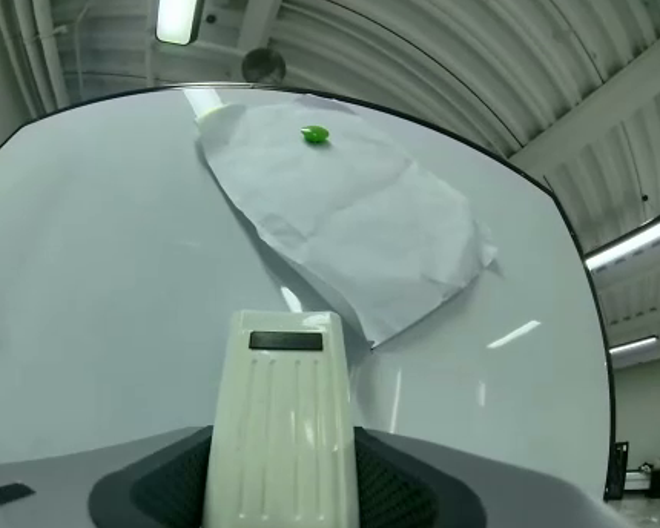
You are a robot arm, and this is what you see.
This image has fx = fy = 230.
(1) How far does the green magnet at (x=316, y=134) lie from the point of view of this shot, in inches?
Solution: 9.4 in
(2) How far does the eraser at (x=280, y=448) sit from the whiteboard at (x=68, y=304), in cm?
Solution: 17.4 cm
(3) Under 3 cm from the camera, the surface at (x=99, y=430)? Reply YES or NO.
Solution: NO
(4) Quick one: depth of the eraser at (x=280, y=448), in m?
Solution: 0.072 m
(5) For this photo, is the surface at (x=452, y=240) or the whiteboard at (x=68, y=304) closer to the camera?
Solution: The whiteboard at (x=68, y=304)
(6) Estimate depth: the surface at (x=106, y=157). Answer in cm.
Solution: 19.0 cm
